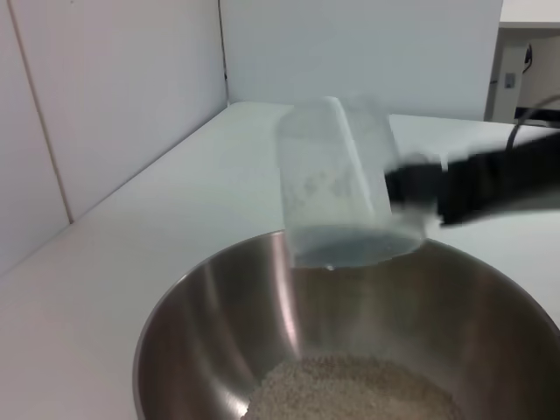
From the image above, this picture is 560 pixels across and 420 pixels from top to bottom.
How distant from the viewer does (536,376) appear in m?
0.291

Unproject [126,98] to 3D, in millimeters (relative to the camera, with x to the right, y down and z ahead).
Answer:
(-170, -131, 618)

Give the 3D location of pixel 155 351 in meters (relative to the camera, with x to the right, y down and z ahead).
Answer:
(-0.065, 0.077, 0.295)

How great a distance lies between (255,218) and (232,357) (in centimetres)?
22.2

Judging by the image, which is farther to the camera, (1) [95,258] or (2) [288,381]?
(1) [95,258]

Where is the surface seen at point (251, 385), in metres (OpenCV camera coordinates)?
(-0.015, 0.116, 0.359)

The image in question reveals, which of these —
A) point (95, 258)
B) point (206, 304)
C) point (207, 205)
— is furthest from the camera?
point (207, 205)

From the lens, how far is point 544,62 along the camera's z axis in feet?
5.511

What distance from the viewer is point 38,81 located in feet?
1.617

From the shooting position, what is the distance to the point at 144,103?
65.3 centimetres

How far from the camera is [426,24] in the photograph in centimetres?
71.1

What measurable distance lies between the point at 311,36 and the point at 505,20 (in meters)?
0.909

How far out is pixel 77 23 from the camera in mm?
526

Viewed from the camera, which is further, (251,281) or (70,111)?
(70,111)

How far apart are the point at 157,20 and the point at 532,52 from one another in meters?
1.398

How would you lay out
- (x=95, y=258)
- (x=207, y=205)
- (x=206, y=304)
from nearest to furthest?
(x=206, y=304), (x=95, y=258), (x=207, y=205)

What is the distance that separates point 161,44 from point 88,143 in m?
0.176

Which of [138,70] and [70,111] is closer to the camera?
[70,111]

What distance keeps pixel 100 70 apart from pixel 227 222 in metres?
0.211

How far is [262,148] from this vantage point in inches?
28.04

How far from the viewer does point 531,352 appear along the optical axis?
0.978 feet

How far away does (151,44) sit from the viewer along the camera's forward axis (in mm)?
646

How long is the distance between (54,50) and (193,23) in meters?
0.264
